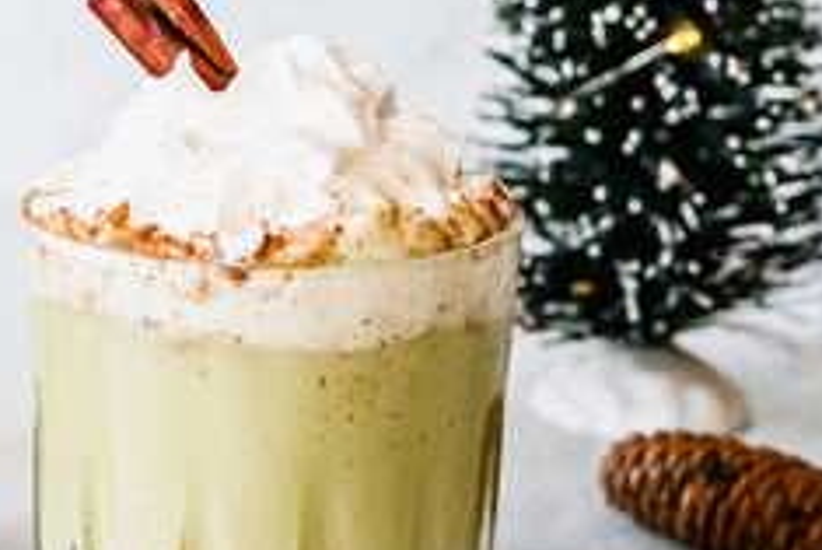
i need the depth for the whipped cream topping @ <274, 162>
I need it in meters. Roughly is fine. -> 0.59 meters
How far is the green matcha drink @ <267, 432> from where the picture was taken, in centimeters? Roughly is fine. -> 59 centimeters
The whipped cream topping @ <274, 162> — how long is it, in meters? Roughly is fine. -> 0.08 meters
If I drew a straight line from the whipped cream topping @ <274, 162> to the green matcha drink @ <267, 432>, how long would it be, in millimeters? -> 45 millimeters
